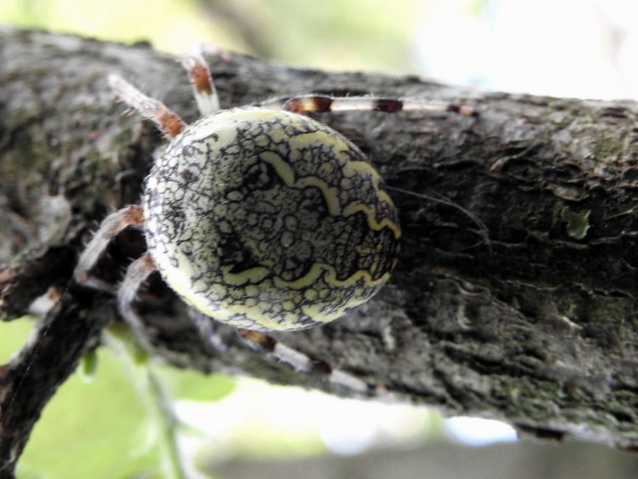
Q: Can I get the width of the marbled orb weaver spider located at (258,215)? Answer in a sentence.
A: Width-wise, the marbled orb weaver spider located at (258,215) comes in at 0.5 inches.
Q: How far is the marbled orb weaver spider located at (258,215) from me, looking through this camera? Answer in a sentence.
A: From where the picture was taken, the marbled orb weaver spider located at (258,215) is about 2.1 inches away.
